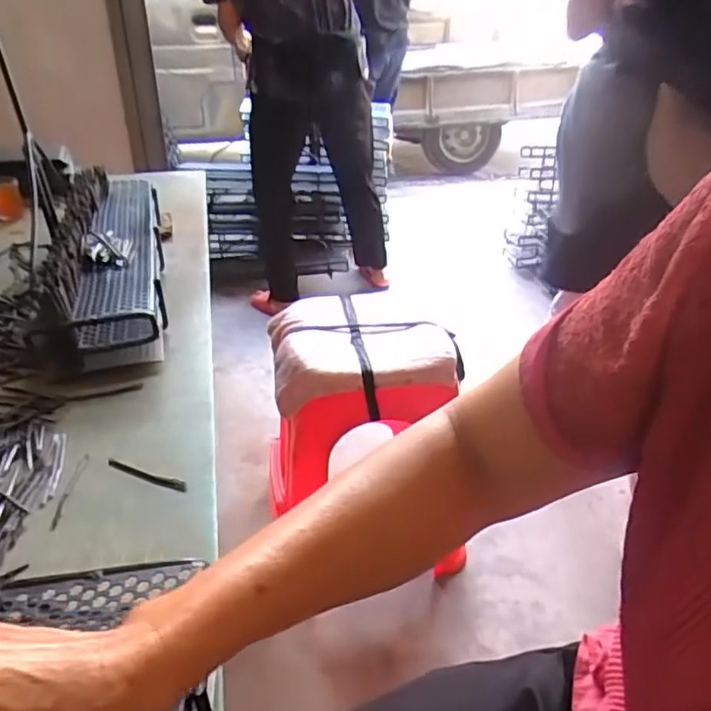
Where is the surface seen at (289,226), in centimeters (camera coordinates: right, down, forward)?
(-29.9, -58.7, 274.0)

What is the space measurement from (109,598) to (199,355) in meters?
0.47

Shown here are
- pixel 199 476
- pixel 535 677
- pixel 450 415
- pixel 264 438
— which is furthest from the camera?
pixel 264 438

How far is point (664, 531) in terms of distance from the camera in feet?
0.83

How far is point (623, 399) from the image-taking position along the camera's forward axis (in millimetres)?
264

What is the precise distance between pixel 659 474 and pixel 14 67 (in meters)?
2.59

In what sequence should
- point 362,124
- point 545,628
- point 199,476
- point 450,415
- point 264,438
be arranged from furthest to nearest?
1. point 362,124
2. point 264,438
3. point 545,628
4. point 199,476
5. point 450,415

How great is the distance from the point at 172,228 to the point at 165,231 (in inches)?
0.77

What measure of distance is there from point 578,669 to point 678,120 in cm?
81.4

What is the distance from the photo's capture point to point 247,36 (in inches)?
74.83

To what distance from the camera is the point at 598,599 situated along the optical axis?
1.19 metres

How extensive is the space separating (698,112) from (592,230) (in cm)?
30.8

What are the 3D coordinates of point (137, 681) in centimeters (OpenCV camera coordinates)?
(-8.9, 13.3, 24.7)

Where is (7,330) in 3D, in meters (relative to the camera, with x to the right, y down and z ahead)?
(-0.489, -0.036, 0.850)

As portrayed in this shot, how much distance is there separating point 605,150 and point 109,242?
86.9cm

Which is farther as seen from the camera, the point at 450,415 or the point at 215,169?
the point at 215,169

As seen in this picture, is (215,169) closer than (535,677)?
No

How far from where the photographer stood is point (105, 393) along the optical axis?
28.92 inches

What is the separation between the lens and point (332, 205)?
2649 millimetres

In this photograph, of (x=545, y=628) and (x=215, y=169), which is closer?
(x=545, y=628)

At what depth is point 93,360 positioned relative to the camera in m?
0.76

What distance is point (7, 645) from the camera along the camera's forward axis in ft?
0.78

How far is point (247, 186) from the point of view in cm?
256.4
